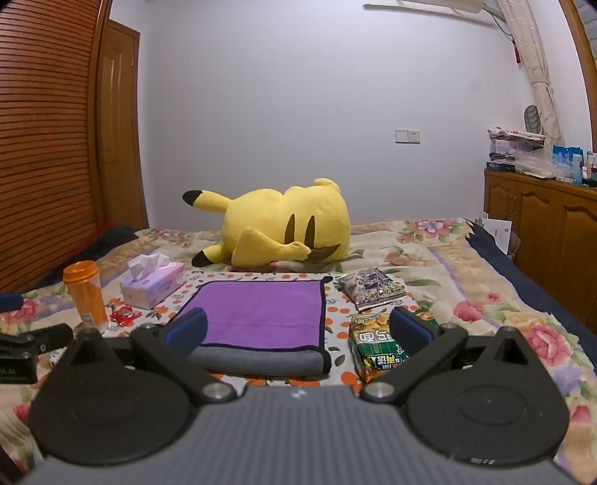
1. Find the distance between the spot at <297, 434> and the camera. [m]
0.044 metres
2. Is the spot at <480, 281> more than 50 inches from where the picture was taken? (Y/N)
N
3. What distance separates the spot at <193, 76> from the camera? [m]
1.674 metres
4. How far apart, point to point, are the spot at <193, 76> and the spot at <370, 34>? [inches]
51.9 inches
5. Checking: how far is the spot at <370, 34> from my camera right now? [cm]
145.5 centimetres
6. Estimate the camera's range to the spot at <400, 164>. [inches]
66.8 inches
